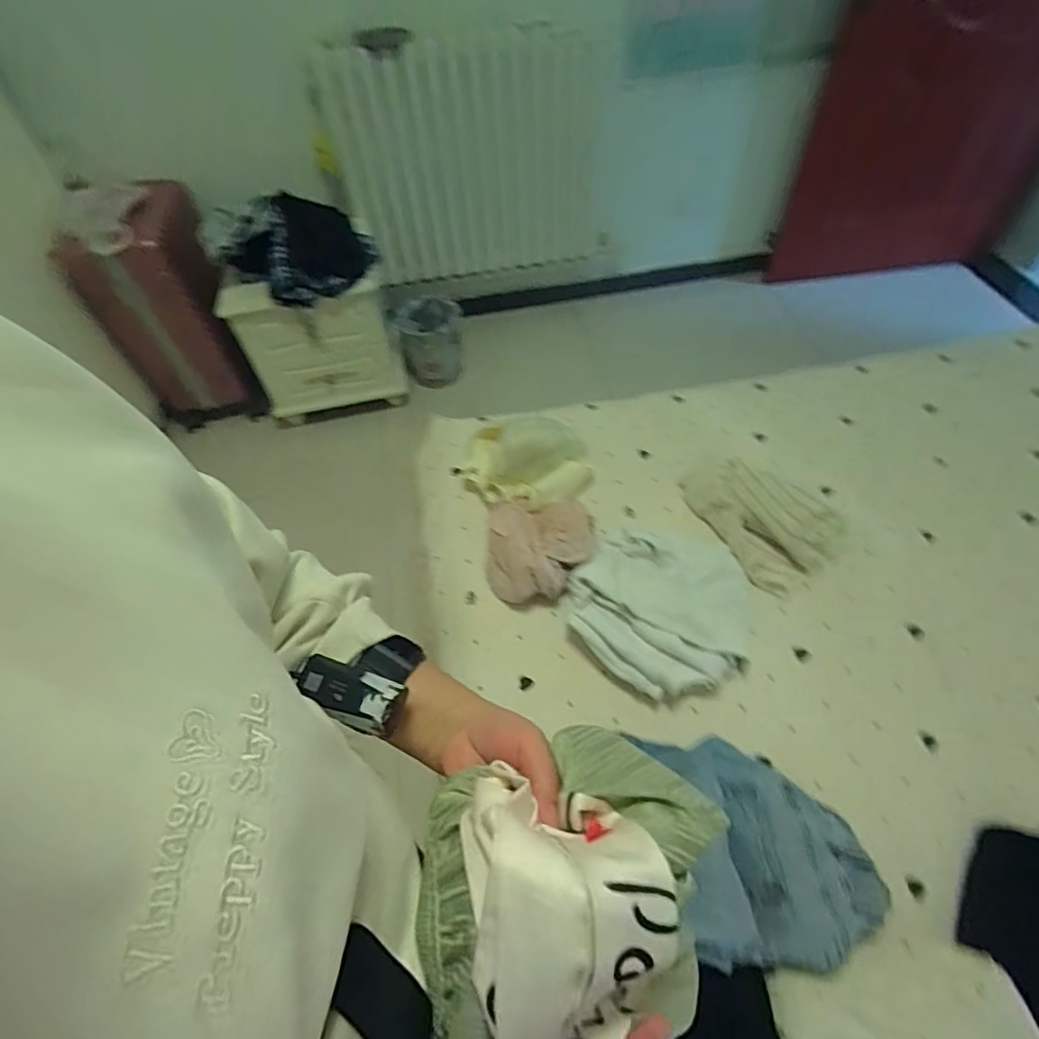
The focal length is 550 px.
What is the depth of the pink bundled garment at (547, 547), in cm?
92.1
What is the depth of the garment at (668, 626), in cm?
85.7
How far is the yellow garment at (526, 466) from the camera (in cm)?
103.2
